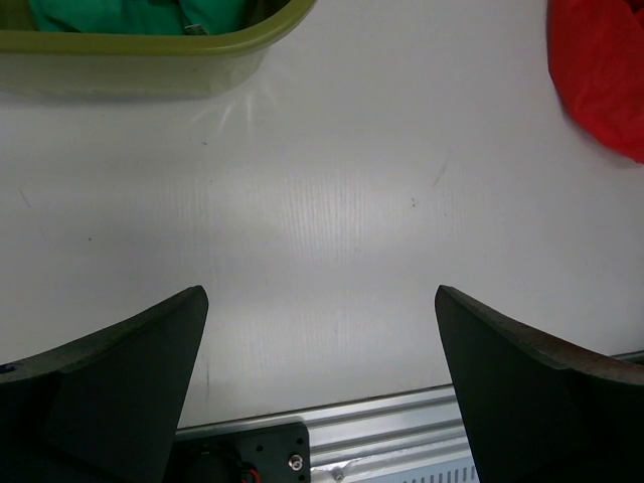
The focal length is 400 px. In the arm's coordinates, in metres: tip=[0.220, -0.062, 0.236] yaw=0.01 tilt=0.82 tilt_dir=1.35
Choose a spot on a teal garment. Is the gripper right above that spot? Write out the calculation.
Teal garment: pixel (148, 17)
Spot straight below the gripper: (265, 243)
Error right in the picture: about -0.091 m
Error up in the picture: about 0.183 m
Picture right, in the arm's axes = (cos(yaw), sin(yaw)) = (cos(0.01), sin(0.01)) = (1.000, 0.010)
Picture up, in the arm's axes = (-sin(yaw), cos(yaw)) = (-0.010, 1.000)
Move = error right * picture right + error up * picture up = -0.091 * (1.000, 0.010) + 0.183 * (-0.010, 1.000) = (-0.093, 0.182) m
Target = tip + move = (0.220, -0.062) + (-0.093, 0.182) = (0.127, 0.120) m
Distance to move = sqrt((-0.093)^2 + 0.182^2) = 0.204 m
Lined up (within 0.02 m)? 0.204 >= 0.02, so no
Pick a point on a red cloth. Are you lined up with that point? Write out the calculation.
Red cloth: pixel (596, 35)
Spot straight below the gripper: (265, 243)
Error right in the picture: about 0.333 m
Error up in the picture: about 0.207 m
Picture right, in the arm's axes = (cos(yaw), sin(yaw)) = (cos(0.01), sin(0.01)) = (1.000, 0.010)
Picture up, in the arm's axes = (-sin(yaw), cos(yaw)) = (-0.010, 1.000)
Move = error right * picture right + error up * picture up = 0.333 * (1.000, 0.010) + 0.207 * (-0.010, 1.000) = (0.331, 0.210) m
Target = tip + move = (0.220, -0.062) + (0.331, 0.210) = (0.551, 0.148) m
Distance to move = sqrt(0.331^2 + 0.210^2) = 0.392 m
Lined up (within 0.02 m)? 0.392 >= 0.02, so no
